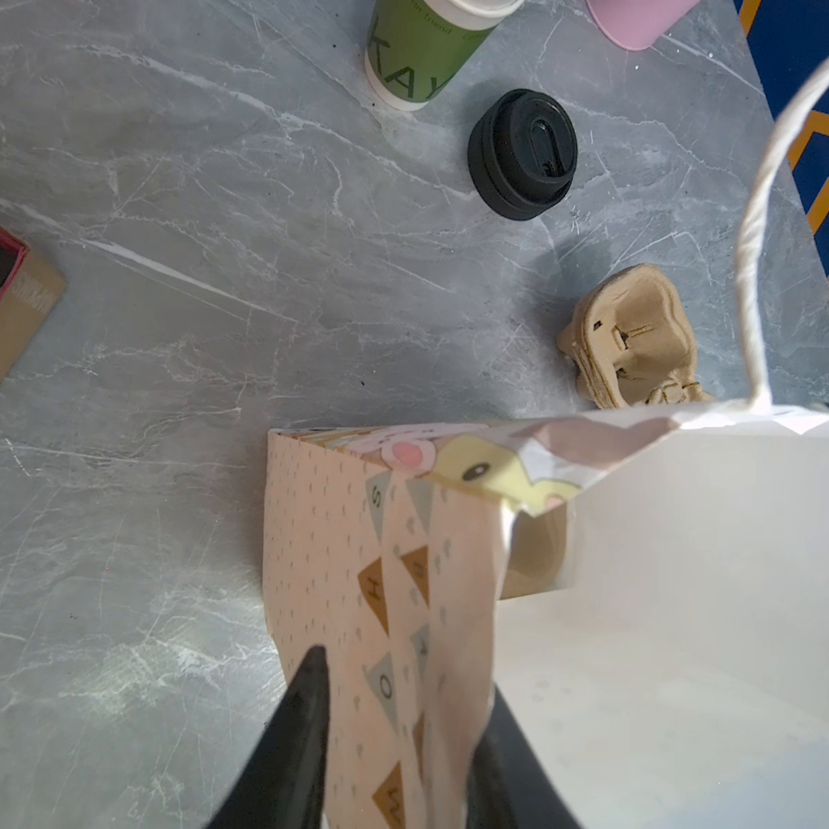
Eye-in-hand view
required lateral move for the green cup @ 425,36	Right
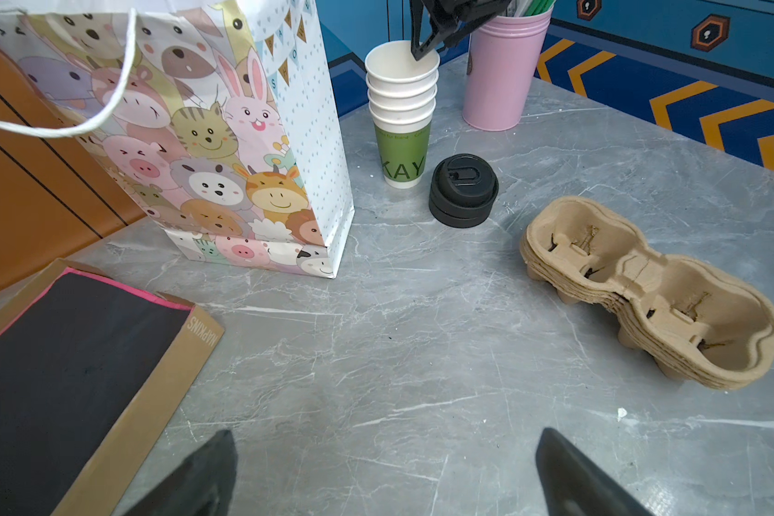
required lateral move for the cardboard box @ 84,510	Left
